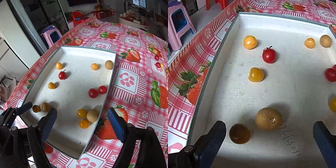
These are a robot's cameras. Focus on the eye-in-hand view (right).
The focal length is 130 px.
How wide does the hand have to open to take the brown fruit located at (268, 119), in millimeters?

about 28 millimeters

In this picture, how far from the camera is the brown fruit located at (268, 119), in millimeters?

about 127 millimeters

